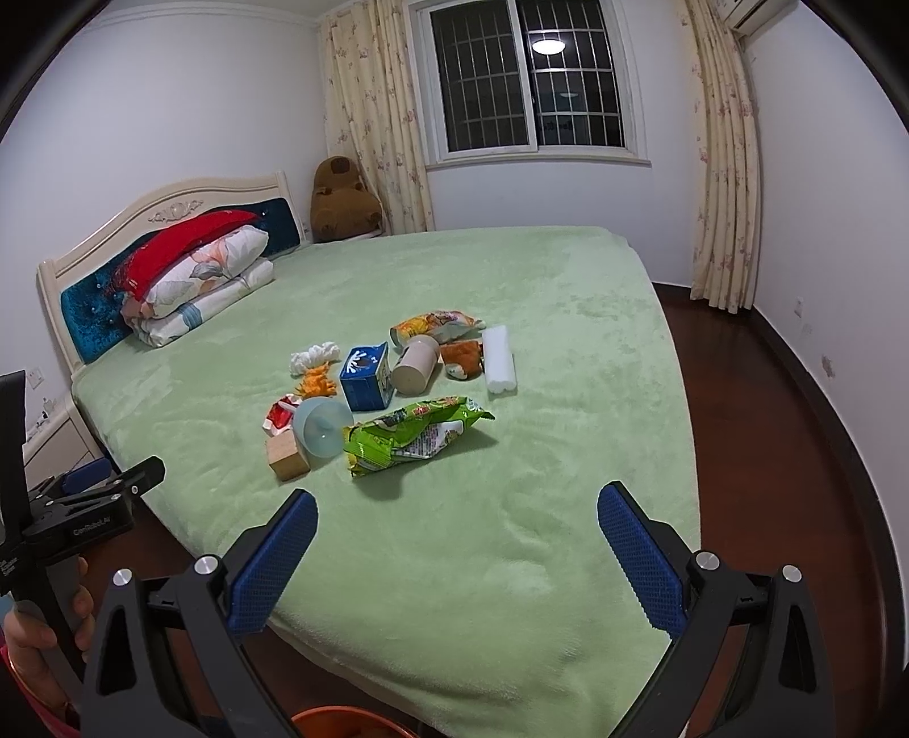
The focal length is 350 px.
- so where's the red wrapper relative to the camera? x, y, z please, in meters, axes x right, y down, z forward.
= [-0.204, 0.025, 0.365]
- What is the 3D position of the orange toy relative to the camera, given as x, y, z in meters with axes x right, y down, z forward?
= [-0.192, -0.015, 0.455]
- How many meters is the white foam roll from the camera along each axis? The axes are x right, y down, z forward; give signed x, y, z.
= [0.051, -0.044, 0.423]
